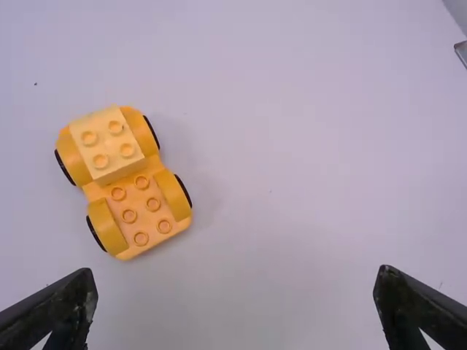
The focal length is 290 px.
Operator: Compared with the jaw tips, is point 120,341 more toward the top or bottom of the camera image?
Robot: Point 120,341 is closer to the bottom edge than the jaw tips.
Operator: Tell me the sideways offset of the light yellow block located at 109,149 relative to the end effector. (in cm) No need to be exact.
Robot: That's 7 cm to the left.
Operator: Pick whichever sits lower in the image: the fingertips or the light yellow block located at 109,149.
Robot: In the image, the fingertips appear lower than the light yellow block located at 109,149.
